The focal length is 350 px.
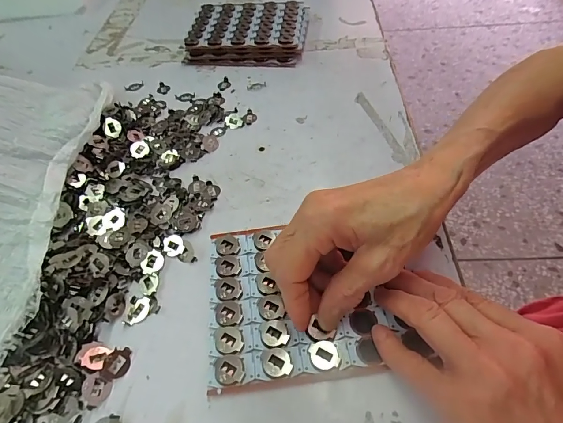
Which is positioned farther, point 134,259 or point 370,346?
point 134,259

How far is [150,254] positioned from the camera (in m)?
0.275

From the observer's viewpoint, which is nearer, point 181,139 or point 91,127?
point 91,127

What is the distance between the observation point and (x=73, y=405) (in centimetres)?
22.0

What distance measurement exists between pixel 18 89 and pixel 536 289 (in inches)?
50.67

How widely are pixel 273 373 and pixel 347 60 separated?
368 mm

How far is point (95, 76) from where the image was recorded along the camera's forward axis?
46.6 cm

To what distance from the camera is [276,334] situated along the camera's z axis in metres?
0.233

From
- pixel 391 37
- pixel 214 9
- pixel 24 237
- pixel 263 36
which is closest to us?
pixel 24 237

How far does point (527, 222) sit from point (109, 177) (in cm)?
130.8

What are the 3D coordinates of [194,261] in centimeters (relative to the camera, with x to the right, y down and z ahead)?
(-6.7, 3.8, 27.5)

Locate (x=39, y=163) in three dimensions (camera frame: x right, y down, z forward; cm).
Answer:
(-20.3, -4.1, 29.8)

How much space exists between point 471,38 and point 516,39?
241mm

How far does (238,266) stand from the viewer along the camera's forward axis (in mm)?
265

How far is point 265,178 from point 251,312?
0.127 m

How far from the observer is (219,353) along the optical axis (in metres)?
0.229

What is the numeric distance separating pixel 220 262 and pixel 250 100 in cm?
20.7

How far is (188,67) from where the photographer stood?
0.448 metres

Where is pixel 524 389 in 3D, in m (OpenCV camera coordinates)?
(0.113, 0.082, 0.165)

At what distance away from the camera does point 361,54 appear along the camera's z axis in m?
0.435

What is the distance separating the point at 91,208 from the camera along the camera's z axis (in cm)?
30.6

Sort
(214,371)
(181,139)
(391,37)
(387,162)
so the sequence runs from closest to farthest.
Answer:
(214,371) → (387,162) → (181,139) → (391,37)

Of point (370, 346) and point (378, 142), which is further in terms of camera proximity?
point (378, 142)
